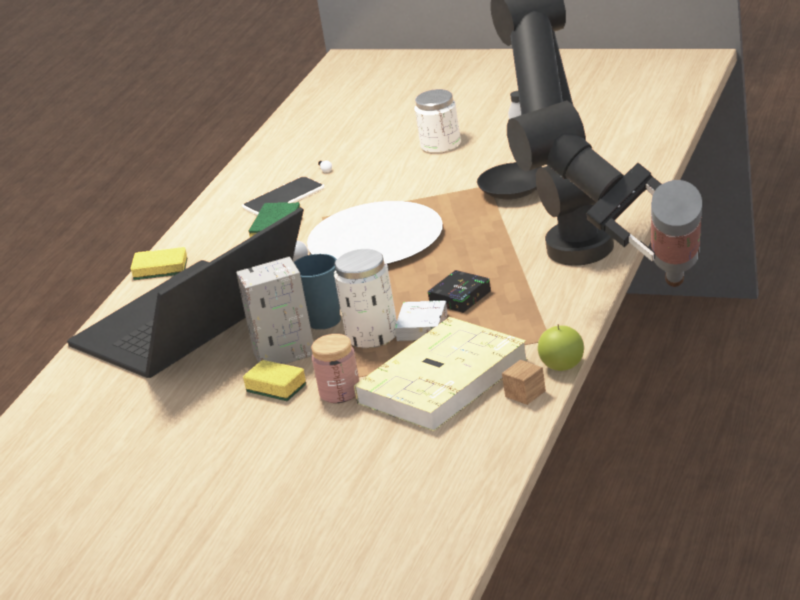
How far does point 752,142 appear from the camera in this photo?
5.081 m

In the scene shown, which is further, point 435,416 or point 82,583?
point 435,416

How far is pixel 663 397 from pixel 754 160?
1122mm

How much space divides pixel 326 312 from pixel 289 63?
2.867 metres

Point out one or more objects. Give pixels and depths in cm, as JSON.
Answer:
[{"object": "sponge", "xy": [159, 263], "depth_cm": 355.7}, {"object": "laptop", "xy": [185, 306], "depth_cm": 318.4}]

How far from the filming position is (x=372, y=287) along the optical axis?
3166 millimetres

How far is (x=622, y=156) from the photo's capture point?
3.720 m

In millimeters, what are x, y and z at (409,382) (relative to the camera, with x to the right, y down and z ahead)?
(15, 130, 3047)

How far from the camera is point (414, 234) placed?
355.3 cm

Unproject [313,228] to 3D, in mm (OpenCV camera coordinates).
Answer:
(-163, -135, 3647)

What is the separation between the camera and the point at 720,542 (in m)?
3.632

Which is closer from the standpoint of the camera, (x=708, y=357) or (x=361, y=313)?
(x=361, y=313)

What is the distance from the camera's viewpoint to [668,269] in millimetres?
3059

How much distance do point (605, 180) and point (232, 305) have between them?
692mm

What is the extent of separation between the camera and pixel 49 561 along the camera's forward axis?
283.1cm

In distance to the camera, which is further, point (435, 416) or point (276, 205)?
point (276, 205)

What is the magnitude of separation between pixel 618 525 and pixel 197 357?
0.945m

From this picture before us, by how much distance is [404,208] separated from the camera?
11.919ft
